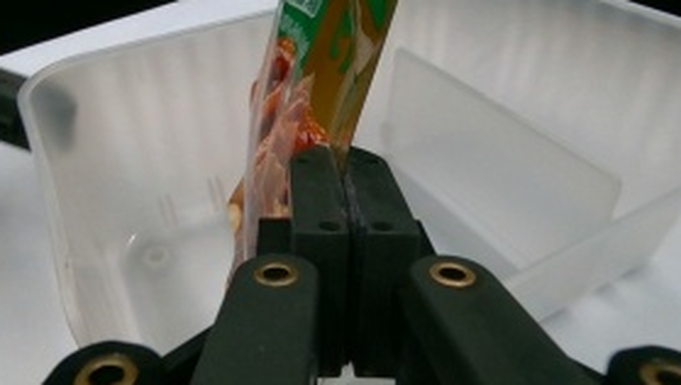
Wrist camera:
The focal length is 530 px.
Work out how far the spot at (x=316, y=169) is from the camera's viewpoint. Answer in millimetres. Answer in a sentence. In camera coordinates, the spot at (x=316, y=169) has a depth of 106 millimetres.
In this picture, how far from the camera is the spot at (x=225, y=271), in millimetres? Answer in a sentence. Looking through the camera, the spot at (x=225, y=271) is about 236 millimetres away.
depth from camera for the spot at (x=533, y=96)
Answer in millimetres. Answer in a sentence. In camera coordinates, the spot at (x=533, y=96) has a depth of 263 millimetres.
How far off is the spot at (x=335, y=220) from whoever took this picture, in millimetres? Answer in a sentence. The z-distance from the camera to the spot at (x=335, y=220) is 84 millimetres.
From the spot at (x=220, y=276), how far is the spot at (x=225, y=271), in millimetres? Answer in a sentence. The spot at (x=220, y=276) and the spot at (x=225, y=271) are 3 millimetres apart.
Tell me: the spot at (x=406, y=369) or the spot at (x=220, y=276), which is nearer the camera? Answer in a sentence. For the spot at (x=406, y=369) versus the spot at (x=220, y=276), closer to the camera is the spot at (x=406, y=369).
